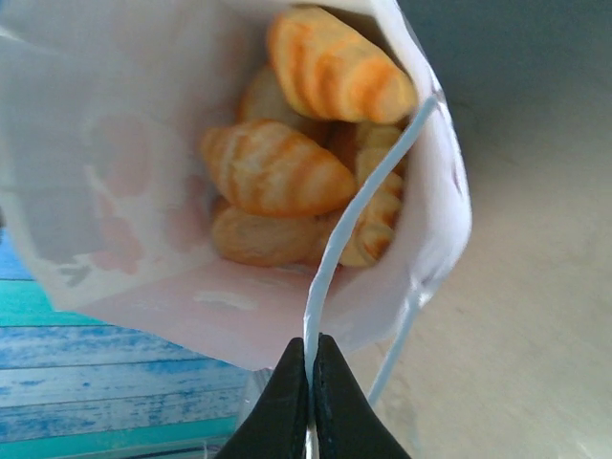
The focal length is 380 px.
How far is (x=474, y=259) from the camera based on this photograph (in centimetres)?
24.9

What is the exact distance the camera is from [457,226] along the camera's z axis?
169 millimetres

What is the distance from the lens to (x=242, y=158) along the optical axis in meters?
0.247

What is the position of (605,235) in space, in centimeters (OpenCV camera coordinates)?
(14.3, 0.4, 17.7)

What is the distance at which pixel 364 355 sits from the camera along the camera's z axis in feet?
1.178

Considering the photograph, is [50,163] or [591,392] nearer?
[591,392]

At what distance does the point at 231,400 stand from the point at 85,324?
326mm

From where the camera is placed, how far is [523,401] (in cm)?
20.9

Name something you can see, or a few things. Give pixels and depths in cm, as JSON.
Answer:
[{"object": "fake bread", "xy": [278, 167], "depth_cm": 23.8}, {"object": "paper bag", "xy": [106, 183], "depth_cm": 28.2}]

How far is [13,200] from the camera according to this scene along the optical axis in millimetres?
234

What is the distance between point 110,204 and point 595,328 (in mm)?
312

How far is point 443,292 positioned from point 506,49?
16.8cm

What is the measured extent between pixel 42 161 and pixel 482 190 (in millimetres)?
293

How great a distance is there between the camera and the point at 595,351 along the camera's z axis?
0.178 meters

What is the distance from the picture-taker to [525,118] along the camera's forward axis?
22.2 cm

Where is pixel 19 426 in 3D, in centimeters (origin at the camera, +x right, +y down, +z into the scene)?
(-47.0, 32.7, 60.9)

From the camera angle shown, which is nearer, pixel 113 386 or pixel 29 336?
pixel 29 336

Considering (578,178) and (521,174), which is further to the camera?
(521,174)
